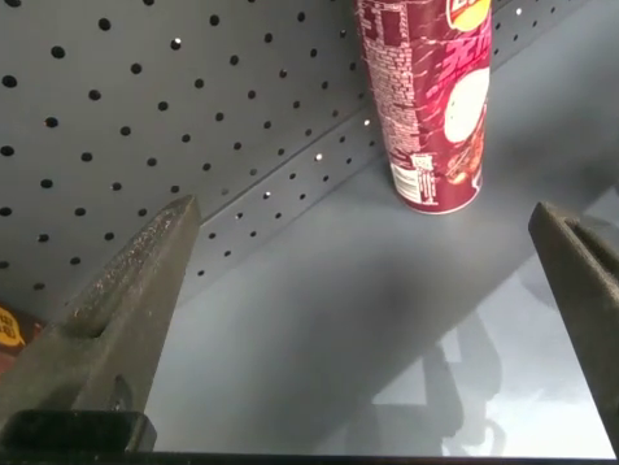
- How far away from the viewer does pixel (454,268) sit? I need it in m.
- about 0.291 m
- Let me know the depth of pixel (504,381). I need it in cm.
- about 24.2 cm
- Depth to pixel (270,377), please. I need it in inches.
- about 11.1 in
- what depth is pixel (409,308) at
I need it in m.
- about 0.284 m
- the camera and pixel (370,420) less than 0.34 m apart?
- yes
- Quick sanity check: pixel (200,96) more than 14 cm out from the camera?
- yes
